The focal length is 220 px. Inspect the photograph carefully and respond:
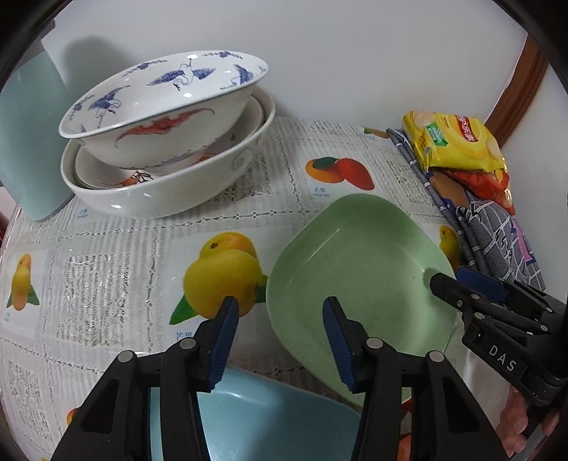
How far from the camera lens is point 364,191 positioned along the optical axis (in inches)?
8.55

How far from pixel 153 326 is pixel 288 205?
14.4 centimetres

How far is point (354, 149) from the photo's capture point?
25.5 cm

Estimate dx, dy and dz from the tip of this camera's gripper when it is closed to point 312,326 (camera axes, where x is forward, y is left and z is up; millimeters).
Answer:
(11, -22, -19)

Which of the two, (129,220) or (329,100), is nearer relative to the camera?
(129,220)

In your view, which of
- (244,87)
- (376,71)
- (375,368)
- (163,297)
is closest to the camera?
(375,368)

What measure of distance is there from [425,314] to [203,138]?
224mm

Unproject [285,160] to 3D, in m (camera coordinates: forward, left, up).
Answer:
(0.219, -0.005, 0.092)

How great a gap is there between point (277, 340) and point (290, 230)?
0.085 metres

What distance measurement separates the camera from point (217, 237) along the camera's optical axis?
0.157m

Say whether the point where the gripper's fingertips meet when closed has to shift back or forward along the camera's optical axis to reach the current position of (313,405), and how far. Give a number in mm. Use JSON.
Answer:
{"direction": "back", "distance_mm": 39}

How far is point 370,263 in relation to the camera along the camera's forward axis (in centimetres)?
17.2

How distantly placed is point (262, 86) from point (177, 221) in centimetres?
21.1

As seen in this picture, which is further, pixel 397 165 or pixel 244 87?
pixel 397 165

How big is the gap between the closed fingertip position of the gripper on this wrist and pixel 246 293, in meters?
0.027

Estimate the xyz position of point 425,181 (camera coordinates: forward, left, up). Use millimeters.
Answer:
(250, -205, 94)

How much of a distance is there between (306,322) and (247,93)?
159 mm

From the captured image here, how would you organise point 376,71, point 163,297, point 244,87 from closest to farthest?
1. point 244,87
2. point 163,297
3. point 376,71

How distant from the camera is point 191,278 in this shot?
140 mm

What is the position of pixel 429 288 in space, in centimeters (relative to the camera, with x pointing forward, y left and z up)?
(16.0, -13.3, -3.7)

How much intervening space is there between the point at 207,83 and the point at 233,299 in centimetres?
22.0

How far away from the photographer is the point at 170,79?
6.50 inches

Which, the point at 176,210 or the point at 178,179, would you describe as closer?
the point at 178,179

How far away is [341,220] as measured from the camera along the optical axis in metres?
0.165

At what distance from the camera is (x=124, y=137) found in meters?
0.086

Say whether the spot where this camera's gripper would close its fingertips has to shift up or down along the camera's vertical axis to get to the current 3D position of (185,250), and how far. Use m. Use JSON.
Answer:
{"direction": "up", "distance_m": 0.032}

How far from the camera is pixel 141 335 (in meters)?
0.118
